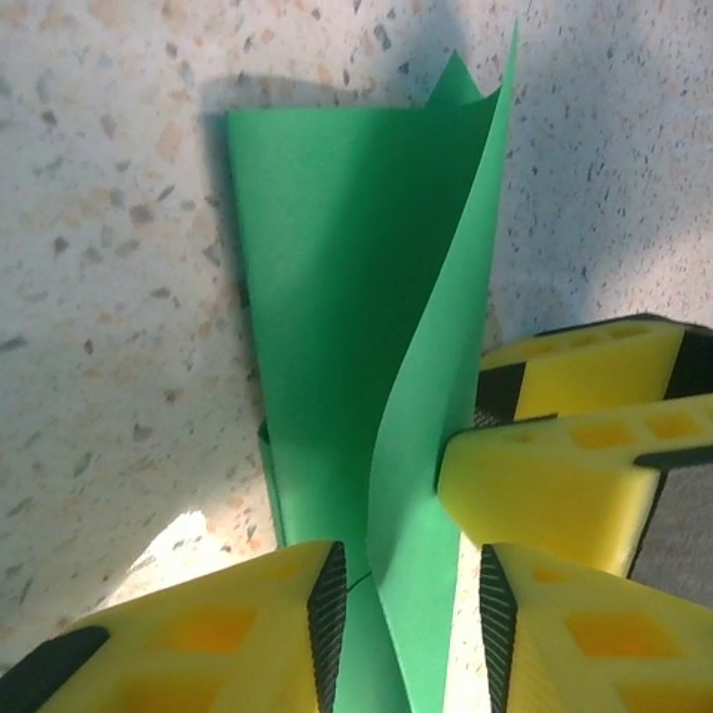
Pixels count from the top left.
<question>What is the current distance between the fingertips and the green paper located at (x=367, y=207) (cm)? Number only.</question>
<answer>6.5</answer>
